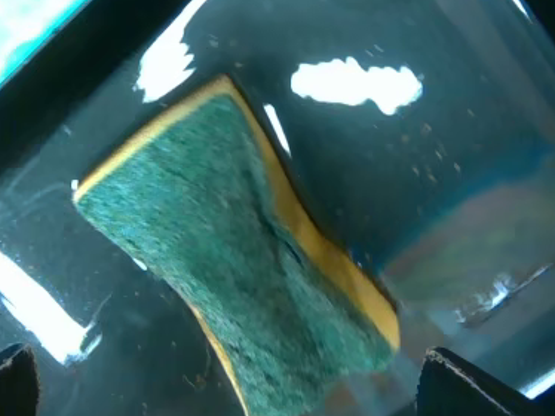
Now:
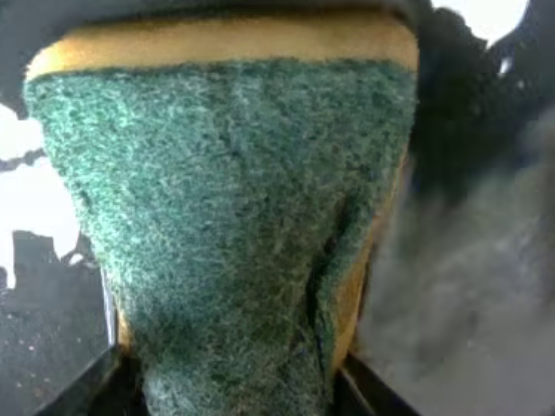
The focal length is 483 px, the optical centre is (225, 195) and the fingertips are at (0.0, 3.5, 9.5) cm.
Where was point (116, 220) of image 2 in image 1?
[150, 243]
